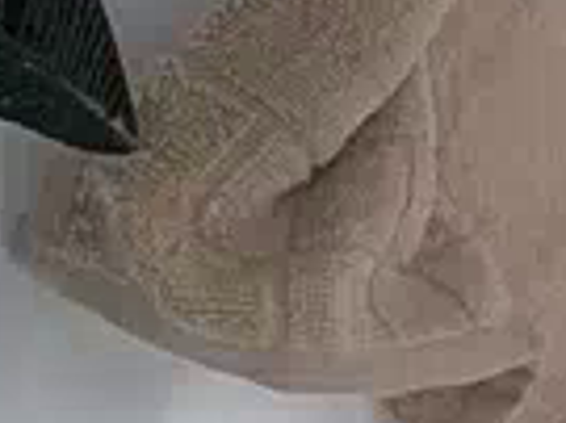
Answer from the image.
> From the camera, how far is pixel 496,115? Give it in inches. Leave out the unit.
11.8
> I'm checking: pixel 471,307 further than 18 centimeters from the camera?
Yes.
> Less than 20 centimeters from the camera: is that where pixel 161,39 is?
No.
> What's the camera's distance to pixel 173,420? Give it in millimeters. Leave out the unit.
259
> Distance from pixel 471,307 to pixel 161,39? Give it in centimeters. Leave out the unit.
11.5
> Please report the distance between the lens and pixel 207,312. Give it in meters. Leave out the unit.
0.223
